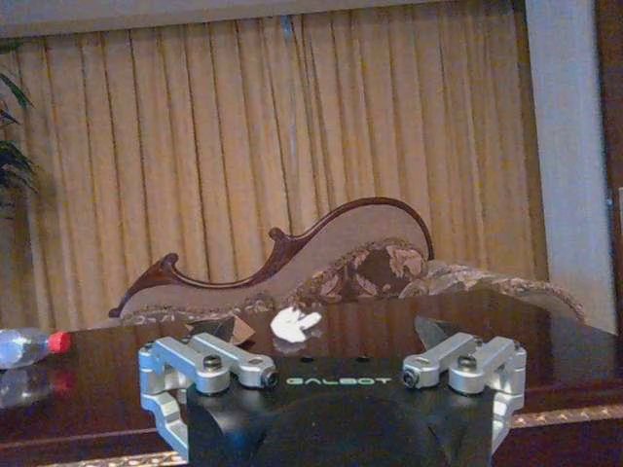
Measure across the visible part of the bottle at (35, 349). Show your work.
Physical span ≈ 5.0 cm
Endpoints: (35, 329), (35, 361)
Span in the image = 361 - 329 = 32 px
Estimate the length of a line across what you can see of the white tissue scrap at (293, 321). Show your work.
Physical span ≈ 5.1 cm
Endpoints: (279, 311), (304, 329)
Span in the image = √((304 - 279)² + (329 - 311)²) = 31 px
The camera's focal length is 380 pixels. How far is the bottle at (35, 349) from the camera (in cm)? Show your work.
Depth = focal length · physical span / span in the image = 380 · 5.0 / 32 = 59.4 cm
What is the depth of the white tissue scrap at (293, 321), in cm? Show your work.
Depth = focal length · physical span / span in the image = 380 · 5.1 / 31 = 62.5 cm
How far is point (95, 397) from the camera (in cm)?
46.2
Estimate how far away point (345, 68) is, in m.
2.495
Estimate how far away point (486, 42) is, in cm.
252.3
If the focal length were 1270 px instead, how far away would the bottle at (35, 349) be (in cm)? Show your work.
Depth = focal length · physical span / span in the image = 1270 · 5.0 / 32 = 198.4 cm
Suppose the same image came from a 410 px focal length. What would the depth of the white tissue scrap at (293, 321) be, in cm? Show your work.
Depth = focal length · physical span / span in the image = 410 · 5.1 / 31 = 67.5 cm
